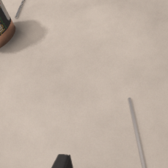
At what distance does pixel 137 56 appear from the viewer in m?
0.189

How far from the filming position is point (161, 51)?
186 millimetres

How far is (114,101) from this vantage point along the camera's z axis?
0.552ft

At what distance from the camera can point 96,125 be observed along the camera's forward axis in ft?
0.527

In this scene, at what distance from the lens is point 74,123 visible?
166mm

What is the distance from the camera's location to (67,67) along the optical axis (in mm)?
200

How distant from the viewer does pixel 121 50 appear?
0.648ft
